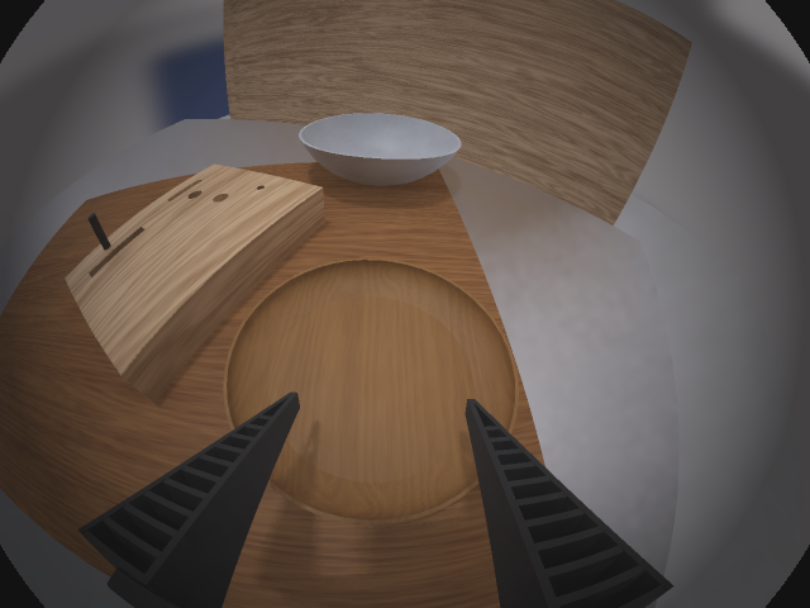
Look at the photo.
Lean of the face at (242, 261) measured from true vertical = 0°
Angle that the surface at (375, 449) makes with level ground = 0°
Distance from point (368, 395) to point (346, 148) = 12 in
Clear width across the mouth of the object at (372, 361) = 6 in
